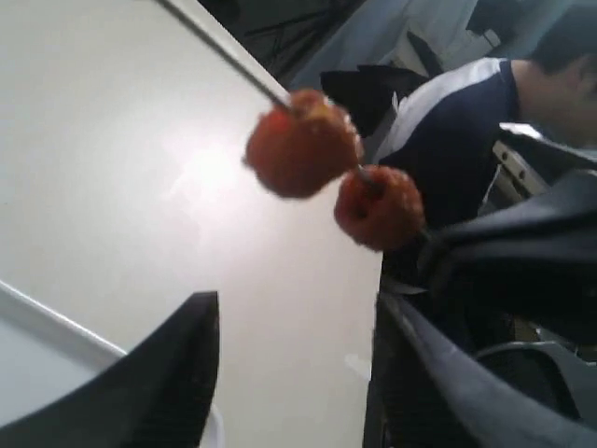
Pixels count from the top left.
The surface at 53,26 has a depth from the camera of 48.6 centimeters.
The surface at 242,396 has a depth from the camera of 40.2 centimeters.
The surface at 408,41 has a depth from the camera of 177.6 centimeters.
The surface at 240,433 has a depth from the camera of 38.1 centimeters.
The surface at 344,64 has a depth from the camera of 218.6 centimeters.
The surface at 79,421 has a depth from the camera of 6.3 centimeters.
